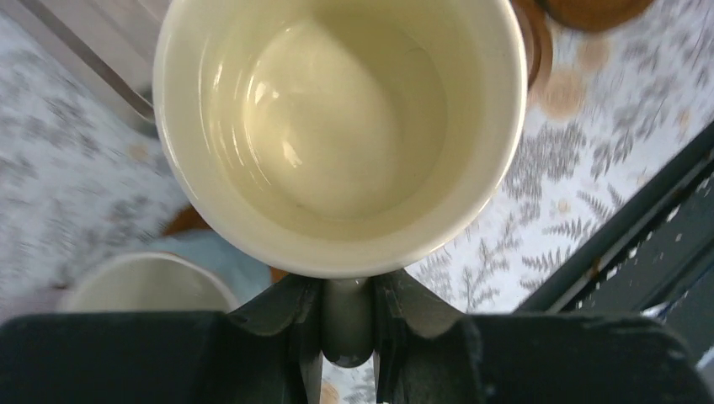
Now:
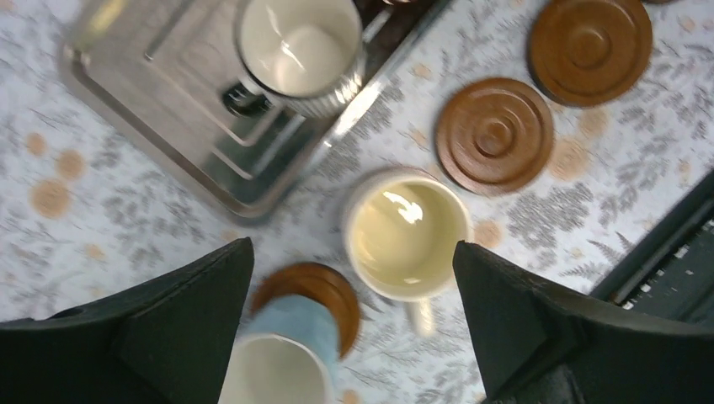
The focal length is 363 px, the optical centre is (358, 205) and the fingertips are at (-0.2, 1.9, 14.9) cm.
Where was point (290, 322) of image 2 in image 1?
[197, 247]
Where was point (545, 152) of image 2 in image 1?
[540, 80]
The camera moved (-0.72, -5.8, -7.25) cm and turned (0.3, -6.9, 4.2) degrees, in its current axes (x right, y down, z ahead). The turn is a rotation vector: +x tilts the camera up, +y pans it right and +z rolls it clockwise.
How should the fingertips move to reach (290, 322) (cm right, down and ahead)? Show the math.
Match in image 1: (197, 247)
Lens distortion: small
Corrected for the turn = (197, 247) rotated by (-0.3, 6.9, -4.2) degrees = (250, 257)
Shift in y = 257 - 322 = -65 px
Pixels from centre = 257 - 205 = 52 px
Depth = (focal length × move down - pixels from centre × move ahead) / shift = (363 × (-5.8) - 52 × (-7.25)) / (-65) = (-2105.4 - (-377)) / (-65) = -1728.4 / (-65) = 26.6 cm
Right of the camera = (x - centre x) × depth / focal length = (290 - 358) × 26.6 / 363 = -5.0 cm
Down from the camera = (y - centre y) × depth / focal length = (322 - 205) × 26.6 / 363 = 8.6 cm
From the fingertips = (right, down, depth) - fingertips = (-5.0, 8.6, 26.6) - (-0.2, 1.9, 14.9) = (-4.8, 6.7, 11.7) cm
Between the fingers? no
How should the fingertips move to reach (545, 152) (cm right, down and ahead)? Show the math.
Match in image 1: (540, 80)
Lens distortion: small
Corrected for the turn = (540, 80) rotated by (-0.3, 6.9, -4.2) degrees = (587, 58)
Shift in y = 58 - 152 = -94 px
Pixels from centre = 58 - 205 = -147 px
Depth = (focal length × move down - pixels from centre × move ahead) / shift = (363 × (-5.8) - (-147) × (-7.25)) / (-94) = (-2105.4 - 1065.75) / (-94) = -3171.15 / (-94) = 33.7 cm
Right of the camera = (x - centre x) × depth / focal length = (545 - 358) × 33.7 / 363 = 17.4 cm
Down from the camera = (y - centre y) × depth / focal length = (152 - 205) × 33.7 / 363 = -4.9 cm
From the fingertips = (right, down, depth) - fingertips = (17.4, -4.9, 33.7) - (-0.2, 1.9, 14.9) = (17.6, -6.8, 18.8) cm
Between the fingers? no
